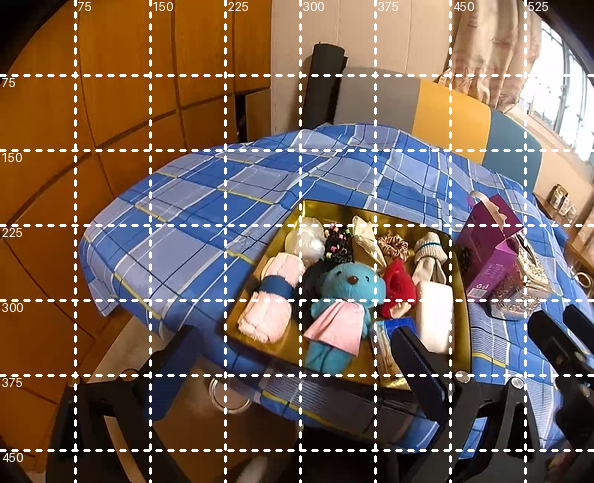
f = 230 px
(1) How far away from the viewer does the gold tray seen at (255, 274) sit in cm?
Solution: 28.0 centimeters
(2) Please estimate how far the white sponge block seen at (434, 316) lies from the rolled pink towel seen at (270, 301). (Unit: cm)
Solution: 20.7 centimeters
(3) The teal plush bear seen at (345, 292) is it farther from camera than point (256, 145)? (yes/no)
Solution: no
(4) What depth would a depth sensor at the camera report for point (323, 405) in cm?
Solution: 21.4 centimeters
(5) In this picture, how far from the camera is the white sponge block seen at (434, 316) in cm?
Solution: 24.6 centimeters
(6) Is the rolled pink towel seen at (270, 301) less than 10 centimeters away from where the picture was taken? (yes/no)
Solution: no
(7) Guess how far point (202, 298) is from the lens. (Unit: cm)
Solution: 30.0 centimeters
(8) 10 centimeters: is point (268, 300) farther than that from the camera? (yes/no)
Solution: yes
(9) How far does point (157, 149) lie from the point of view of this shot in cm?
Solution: 66.6 centimeters
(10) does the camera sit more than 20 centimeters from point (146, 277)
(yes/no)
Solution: yes
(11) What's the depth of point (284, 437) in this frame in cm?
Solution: 53.0 centimeters
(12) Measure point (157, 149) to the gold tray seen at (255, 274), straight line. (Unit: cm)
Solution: 74.2 centimeters
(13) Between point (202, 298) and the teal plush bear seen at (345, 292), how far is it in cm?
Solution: 19.3 centimeters
